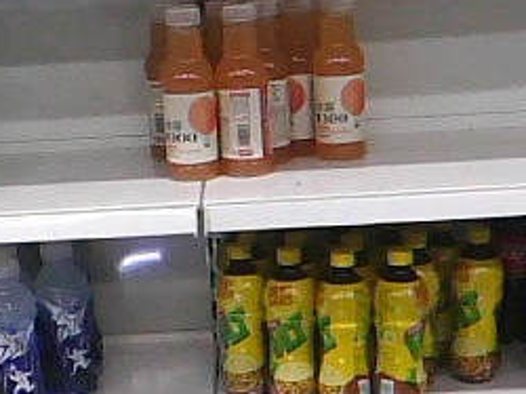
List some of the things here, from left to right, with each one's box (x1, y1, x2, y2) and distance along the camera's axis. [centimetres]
1. orange juice bottle: [160, 4, 219, 181], 121.1 cm
2. orange juice bottle: [215, 2, 274, 177], 121.6 cm

